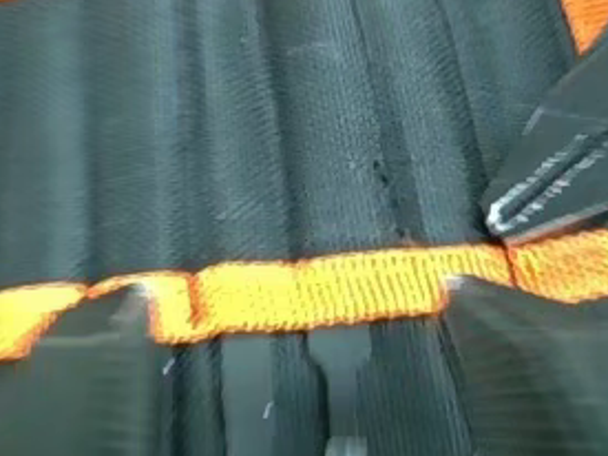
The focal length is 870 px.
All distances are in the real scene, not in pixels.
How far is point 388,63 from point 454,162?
21 millimetres

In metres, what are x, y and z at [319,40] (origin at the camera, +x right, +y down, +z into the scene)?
(0.002, -0.031, 0.145)

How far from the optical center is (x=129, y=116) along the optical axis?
0.135 m

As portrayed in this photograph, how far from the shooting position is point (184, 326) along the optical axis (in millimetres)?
120

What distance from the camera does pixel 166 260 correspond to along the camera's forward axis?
0.125m

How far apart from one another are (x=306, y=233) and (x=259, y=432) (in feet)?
0.097

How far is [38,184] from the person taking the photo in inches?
5.15

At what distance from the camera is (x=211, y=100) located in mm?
137

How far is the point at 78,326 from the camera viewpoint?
0.082 m

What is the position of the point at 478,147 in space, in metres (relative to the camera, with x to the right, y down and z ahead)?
(0.028, -0.013, 0.142)

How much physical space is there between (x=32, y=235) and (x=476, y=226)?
65mm

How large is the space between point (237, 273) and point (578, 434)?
6.5cm

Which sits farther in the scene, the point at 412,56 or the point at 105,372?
the point at 412,56

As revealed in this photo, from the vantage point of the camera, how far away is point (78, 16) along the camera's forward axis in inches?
5.79

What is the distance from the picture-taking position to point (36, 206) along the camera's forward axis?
12.9cm

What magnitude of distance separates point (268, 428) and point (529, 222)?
48 millimetres

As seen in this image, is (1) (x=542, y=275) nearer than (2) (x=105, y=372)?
No

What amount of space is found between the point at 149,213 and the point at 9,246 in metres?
0.021

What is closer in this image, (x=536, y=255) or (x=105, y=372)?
(x=105, y=372)

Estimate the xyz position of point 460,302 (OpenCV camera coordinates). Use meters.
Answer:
(0.017, 0.008, 0.095)

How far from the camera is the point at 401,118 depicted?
5.55 inches
